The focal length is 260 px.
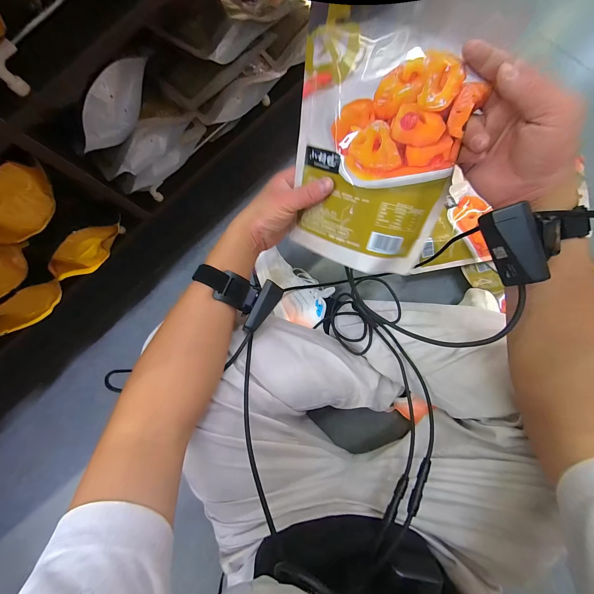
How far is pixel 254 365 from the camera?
13.08 inches

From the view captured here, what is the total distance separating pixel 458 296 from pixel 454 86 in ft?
1.301

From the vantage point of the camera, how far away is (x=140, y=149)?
375mm

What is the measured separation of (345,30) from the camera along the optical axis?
0.729 feet

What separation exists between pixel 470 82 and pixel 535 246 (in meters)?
0.153

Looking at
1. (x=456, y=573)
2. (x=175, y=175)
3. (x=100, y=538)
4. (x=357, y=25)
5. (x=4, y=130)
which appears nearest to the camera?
(x=100, y=538)

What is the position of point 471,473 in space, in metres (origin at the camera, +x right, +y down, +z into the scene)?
(0.210, 0.213, 0.307)

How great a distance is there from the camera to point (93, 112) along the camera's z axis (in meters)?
0.335

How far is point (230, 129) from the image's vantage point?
461 millimetres

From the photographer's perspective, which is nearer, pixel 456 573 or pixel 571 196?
pixel 571 196

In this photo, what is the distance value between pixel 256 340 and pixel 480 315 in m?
0.338

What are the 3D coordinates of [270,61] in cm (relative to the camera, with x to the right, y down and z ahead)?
(-4.4, -39.3, 43.4)

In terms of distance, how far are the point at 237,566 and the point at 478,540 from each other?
1.002 ft

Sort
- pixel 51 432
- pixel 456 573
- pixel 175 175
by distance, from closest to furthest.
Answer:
1. pixel 456 573
2. pixel 175 175
3. pixel 51 432

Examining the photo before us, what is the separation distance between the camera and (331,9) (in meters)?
0.216

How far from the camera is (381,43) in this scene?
223 millimetres

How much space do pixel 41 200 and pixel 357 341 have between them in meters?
0.477

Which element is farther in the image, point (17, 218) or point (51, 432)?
point (51, 432)

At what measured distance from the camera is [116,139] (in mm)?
367

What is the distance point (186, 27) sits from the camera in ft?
1.195

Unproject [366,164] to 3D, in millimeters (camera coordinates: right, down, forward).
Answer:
(70, -133, 259)

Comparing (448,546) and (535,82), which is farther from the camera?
(448,546)

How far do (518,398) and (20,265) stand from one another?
650 millimetres
